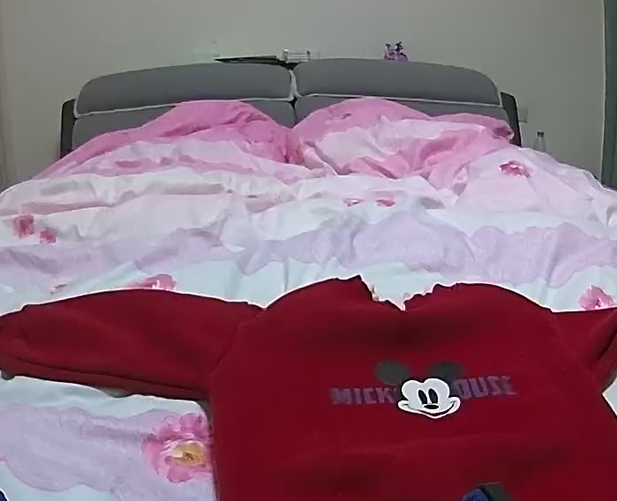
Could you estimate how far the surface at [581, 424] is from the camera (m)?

0.417 m.

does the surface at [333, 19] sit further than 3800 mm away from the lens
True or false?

False.

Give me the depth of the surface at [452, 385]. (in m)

0.480 m.

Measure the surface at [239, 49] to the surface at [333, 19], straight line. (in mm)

443 mm.

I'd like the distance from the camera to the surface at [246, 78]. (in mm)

2136 mm.

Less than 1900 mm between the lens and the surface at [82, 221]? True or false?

True.

